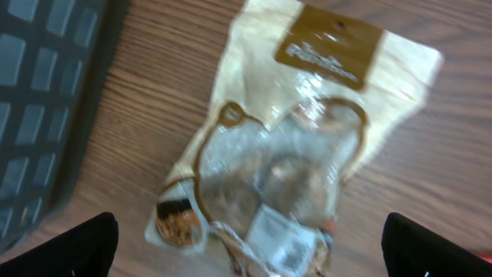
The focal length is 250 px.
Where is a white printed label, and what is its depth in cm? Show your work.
Pixel: (280, 241)
Opposite edges: (251, 227), (311, 258)
Size in pixels = √((311 - 251)² + (258 - 227)²) = 68 px
Physical size ≈ 4.9 cm
Depth = focal length · physical size / size in pixels = 250 · 4.9 / 68 = 18.0 cm
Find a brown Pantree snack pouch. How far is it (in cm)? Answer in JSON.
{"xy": [324, 80], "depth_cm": 20.6}
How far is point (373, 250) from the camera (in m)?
0.204
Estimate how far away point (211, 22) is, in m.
0.218
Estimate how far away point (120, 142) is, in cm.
23.1
